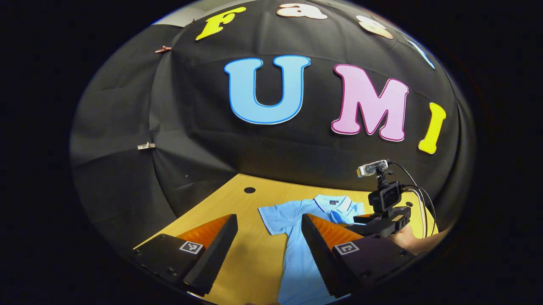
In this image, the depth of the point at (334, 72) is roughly 35.3 centimetres.
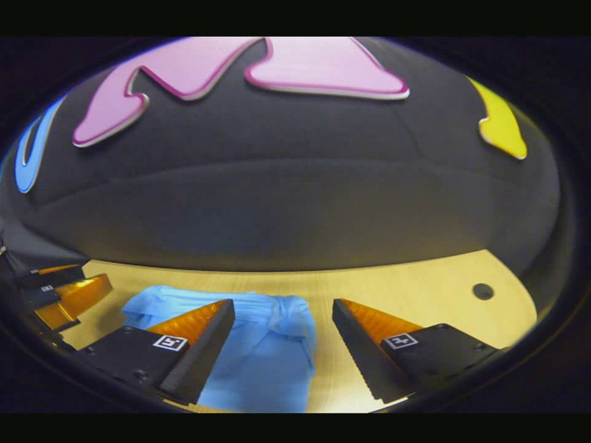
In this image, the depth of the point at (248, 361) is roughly 15.4 centimetres.
